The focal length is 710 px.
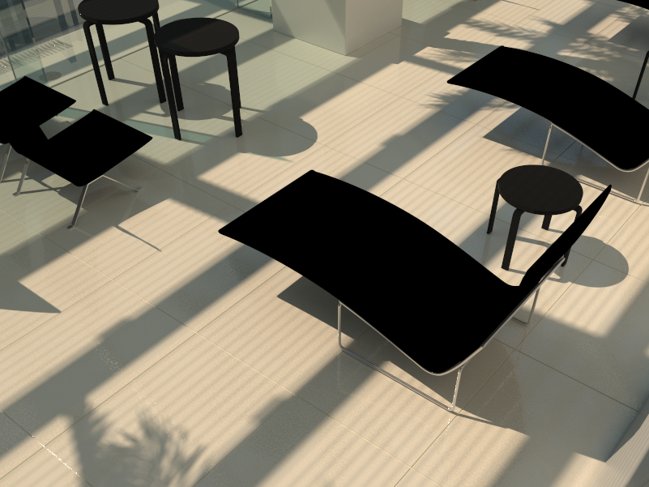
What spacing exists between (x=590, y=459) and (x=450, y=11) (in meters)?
6.21

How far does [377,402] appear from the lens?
3.98m

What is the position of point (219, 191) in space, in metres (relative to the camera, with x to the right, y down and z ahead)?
(-0.82, -0.39, 5.71)

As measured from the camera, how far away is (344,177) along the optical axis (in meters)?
5.85

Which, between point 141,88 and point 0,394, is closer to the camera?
point 0,394

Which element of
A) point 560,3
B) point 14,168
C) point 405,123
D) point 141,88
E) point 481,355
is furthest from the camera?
point 560,3

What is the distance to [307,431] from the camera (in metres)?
3.82

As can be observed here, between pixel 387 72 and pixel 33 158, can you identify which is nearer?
pixel 33 158

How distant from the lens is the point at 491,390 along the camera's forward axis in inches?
159

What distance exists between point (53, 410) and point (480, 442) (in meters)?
2.41

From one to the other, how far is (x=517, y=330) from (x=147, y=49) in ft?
17.0

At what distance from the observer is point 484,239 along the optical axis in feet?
17.0

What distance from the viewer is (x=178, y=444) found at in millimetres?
3758

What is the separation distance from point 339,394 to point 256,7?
5.68 meters

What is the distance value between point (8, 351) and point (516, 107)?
4.83 metres

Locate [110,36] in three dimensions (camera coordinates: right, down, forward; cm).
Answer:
(-209, -200, 745)

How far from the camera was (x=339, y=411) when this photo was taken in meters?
3.93

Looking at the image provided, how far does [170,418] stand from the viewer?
3903mm

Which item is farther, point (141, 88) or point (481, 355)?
point (141, 88)

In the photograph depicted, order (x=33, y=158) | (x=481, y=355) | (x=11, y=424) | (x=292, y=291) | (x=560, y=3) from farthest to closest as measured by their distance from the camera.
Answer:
(x=560, y=3)
(x=33, y=158)
(x=292, y=291)
(x=481, y=355)
(x=11, y=424)

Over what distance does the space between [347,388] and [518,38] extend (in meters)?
5.32

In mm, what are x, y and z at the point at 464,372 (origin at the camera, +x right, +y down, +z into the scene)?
(841, 767, 4156)

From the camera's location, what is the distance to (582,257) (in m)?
5.02
